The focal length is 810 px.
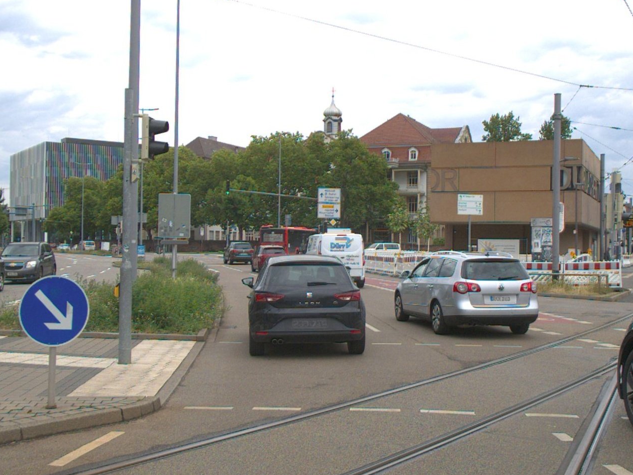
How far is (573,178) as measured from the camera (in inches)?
1861

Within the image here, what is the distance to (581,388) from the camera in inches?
376

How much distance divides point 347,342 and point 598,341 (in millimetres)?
5595

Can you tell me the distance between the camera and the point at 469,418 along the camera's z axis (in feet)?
24.7

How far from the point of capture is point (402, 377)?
998cm

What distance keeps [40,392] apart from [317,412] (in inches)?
121

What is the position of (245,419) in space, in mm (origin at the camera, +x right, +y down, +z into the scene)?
(-659, 1611, 7520)

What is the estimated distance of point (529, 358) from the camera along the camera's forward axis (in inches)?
470

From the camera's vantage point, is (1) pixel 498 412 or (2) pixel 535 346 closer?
(1) pixel 498 412

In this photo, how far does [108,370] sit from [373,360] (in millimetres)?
3723

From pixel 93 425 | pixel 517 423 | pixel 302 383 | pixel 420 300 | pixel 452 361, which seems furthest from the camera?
pixel 420 300

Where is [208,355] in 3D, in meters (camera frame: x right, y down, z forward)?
(-1.66, 1.72, 12.46)

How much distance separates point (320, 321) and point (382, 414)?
11.2 feet

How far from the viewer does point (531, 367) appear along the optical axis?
1109cm

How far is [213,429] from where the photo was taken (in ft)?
23.7

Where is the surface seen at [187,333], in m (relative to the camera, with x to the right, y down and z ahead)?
(-2.31, 1.63, 14.58)

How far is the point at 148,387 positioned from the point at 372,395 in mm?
2559

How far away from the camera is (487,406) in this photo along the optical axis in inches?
318

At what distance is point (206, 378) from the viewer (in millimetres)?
10176

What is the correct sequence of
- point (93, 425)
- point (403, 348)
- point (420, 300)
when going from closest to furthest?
point (93, 425), point (403, 348), point (420, 300)

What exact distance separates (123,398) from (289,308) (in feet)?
10.4

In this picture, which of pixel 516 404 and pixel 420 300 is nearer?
pixel 516 404

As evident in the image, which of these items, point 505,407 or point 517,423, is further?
point 505,407
